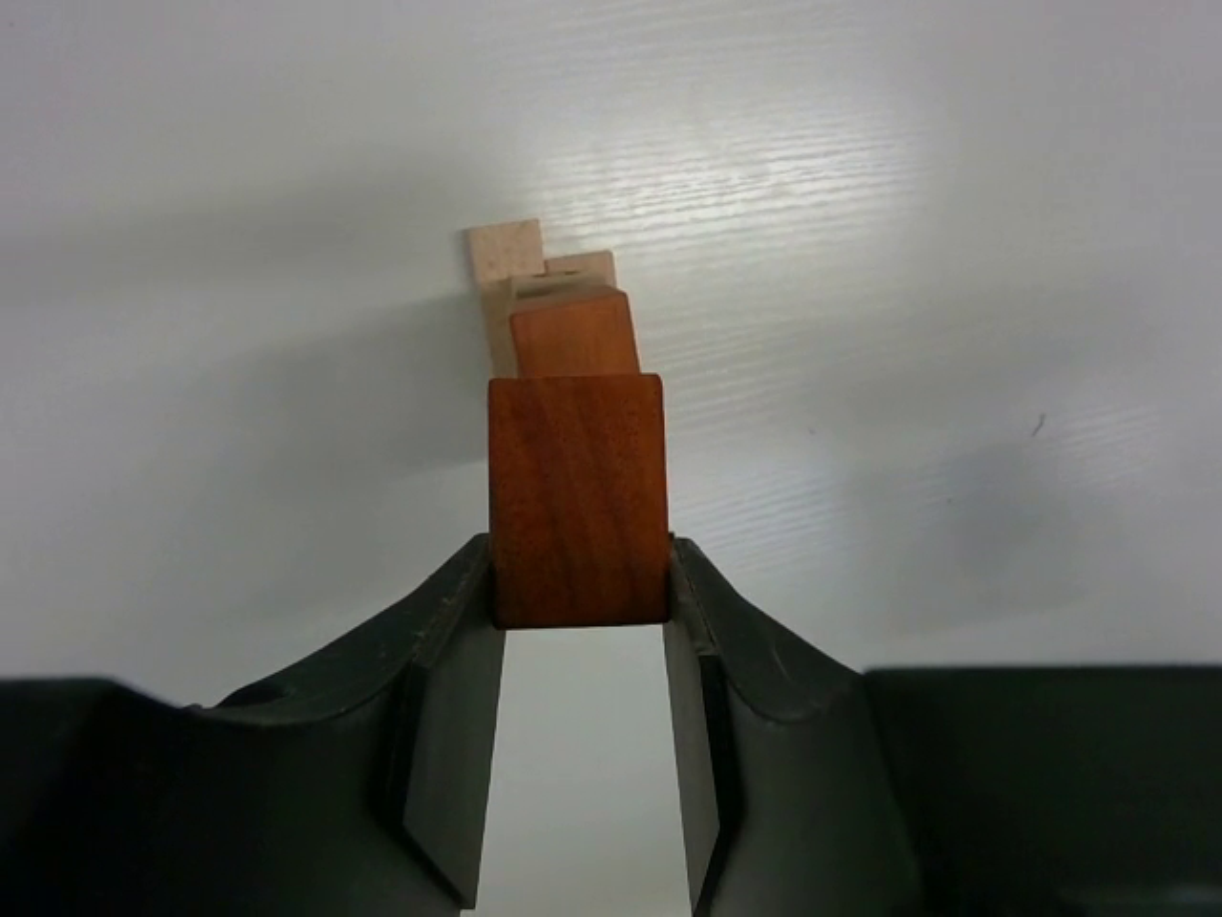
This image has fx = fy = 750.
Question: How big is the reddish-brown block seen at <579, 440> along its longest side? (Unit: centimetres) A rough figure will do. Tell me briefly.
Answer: The actual length of the reddish-brown block seen at <579, 440> is close to 4 centimetres.

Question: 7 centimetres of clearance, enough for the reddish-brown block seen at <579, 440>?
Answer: Yes

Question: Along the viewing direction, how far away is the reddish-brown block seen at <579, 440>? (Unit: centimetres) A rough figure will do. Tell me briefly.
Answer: The z-distance from the camera to the reddish-brown block seen at <579, 440> is 13 centimetres.

